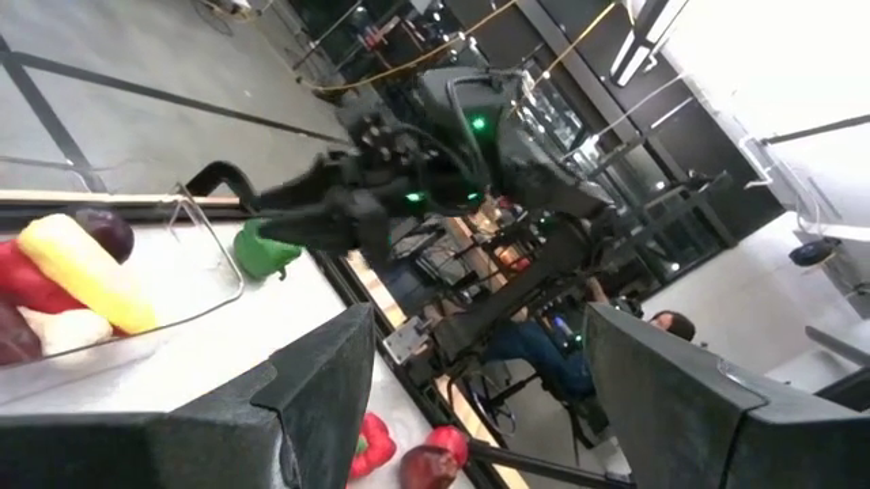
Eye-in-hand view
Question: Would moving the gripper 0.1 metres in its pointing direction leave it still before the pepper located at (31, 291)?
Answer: yes

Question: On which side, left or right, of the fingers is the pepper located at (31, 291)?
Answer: left

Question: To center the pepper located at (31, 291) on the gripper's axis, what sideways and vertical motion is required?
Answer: left by 0.312 metres; down by 0.084 metres

